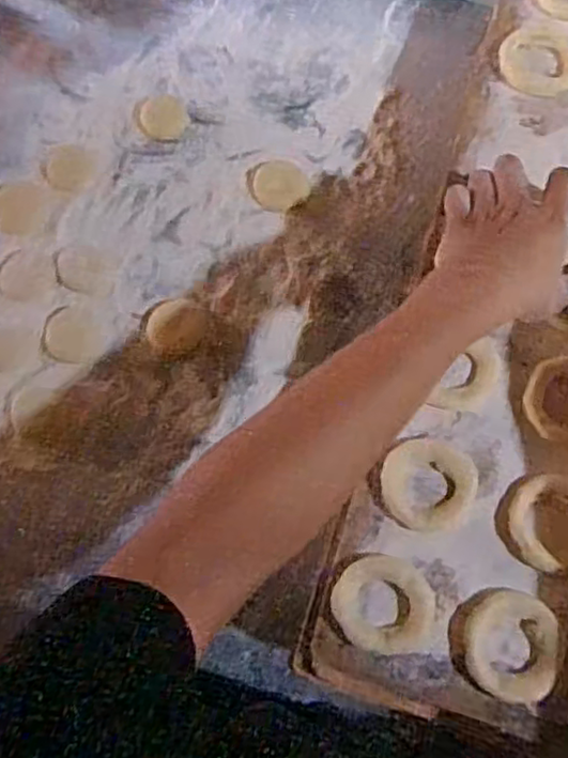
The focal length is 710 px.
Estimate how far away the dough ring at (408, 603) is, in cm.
45.4
